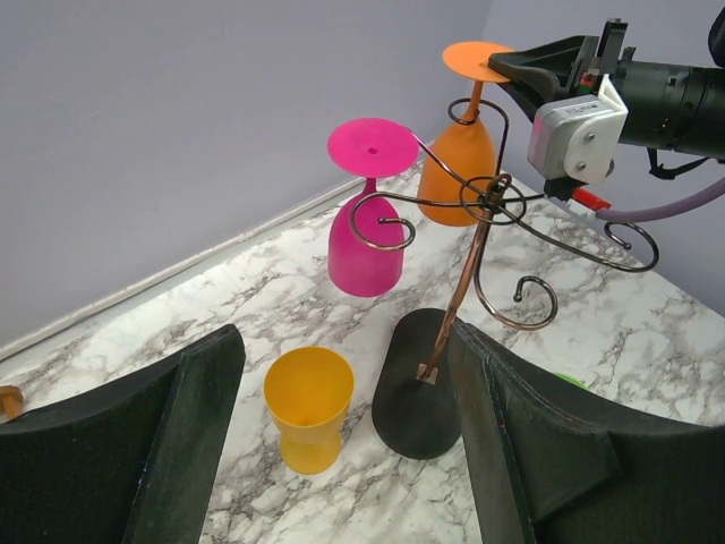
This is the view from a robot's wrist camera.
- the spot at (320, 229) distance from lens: 77.2 cm
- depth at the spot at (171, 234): 65.8 cm
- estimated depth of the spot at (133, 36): 46.0 cm
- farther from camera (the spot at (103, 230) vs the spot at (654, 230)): the spot at (654, 230)
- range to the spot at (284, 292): 68.0 cm
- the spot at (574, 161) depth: 27.1 cm
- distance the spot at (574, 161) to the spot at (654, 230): 65.0 cm
